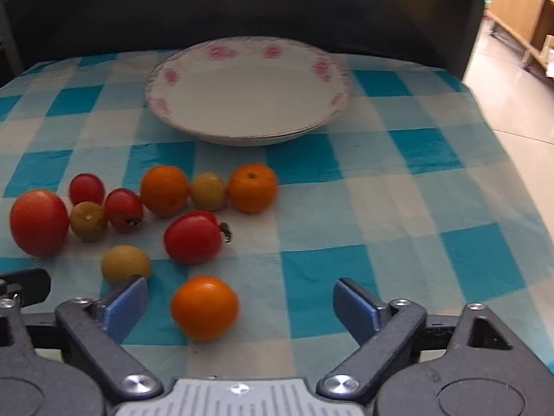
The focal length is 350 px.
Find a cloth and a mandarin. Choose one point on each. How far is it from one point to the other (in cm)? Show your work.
Cloth: pixel (404, 198), depth ≈ 22.9 cm
Mandarin: pixel (165, 190), depth ≈ 21.5 cm
Offset in the image plane ≈ 16.6 cm
Depth offset = 22.9 − 21.5 = 1.4 cm
Distance = √(offset in the image plane² + depth offset²) = √(16.6² + 1.4²) = 16.7 cm
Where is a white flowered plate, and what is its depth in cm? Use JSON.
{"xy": [226, 91], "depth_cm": 31.6}
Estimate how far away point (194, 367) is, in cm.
16.5
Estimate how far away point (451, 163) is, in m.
0.25
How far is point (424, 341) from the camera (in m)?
0.08
